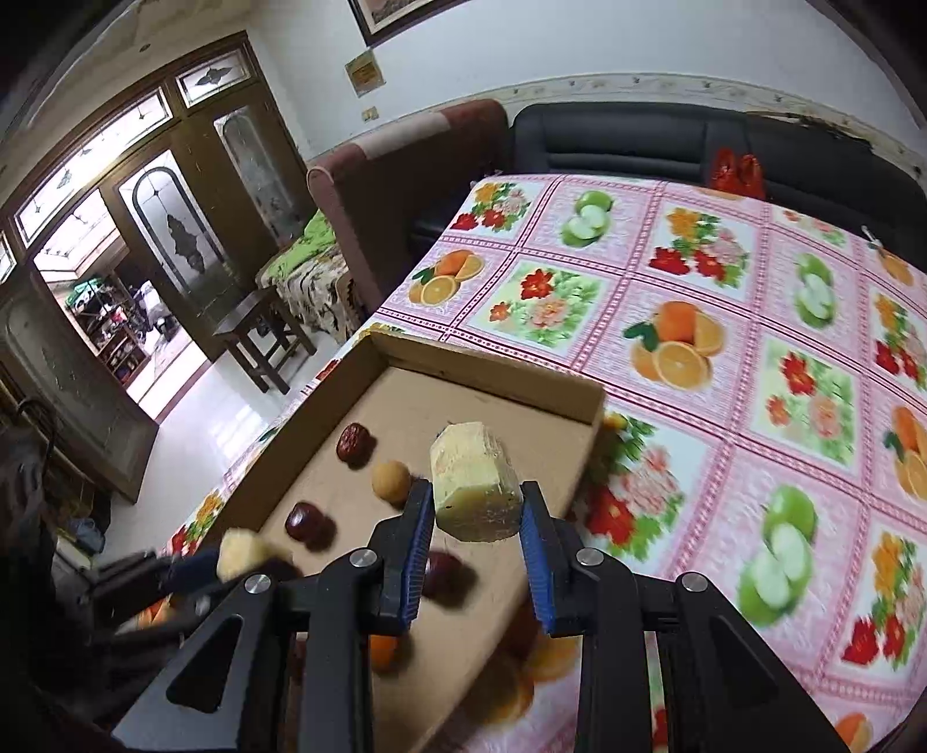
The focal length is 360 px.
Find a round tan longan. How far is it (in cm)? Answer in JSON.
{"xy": [391, 479], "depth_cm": 20.8}
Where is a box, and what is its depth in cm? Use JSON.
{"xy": [400, 385], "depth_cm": 29.2}
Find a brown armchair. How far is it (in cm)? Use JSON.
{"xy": [384, 176], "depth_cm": 106.0}
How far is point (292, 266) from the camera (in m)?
1.832
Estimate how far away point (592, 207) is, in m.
0.327
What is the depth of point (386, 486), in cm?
20.8
